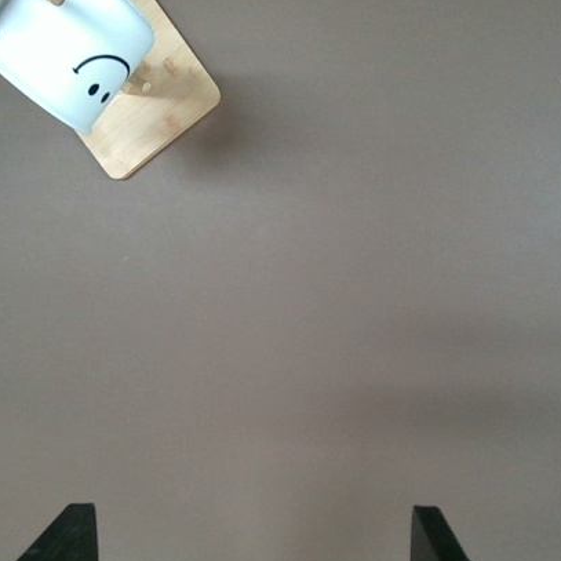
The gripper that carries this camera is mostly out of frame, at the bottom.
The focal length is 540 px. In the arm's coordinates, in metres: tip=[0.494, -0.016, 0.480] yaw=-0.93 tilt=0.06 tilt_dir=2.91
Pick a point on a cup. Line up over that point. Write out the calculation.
Cup: at (69, 50)
Spot straight below the gripper: (300, 331)
Error right in the image ≈ -0.134 m
Error up in the image ≈ 0.218 m
Image right, in the arm's axes = (cos(yaw), sin(yaw)) = (cos(-0.93), sin(-0.93)) = (0.598, -0.802)
Image up, in the arm's axes = (-sin(yaw), cos(yaw)) = (0.802, 0.598)
Move = error right × image right + error up × image up = -0.134 × (0.598, -0.802) + 0.218 × (0.802, 0.598) = (0.095, 0.238) m
Target = tip + move = (0.494, -0.016) + (0.095, 0.238) = (0.589, 0.222) m
Length of the move = √(0.095² + 0.238²) = 0.256 m
Lined up already (within 0.02 m)? 0.256 ≥ 0.02, so no
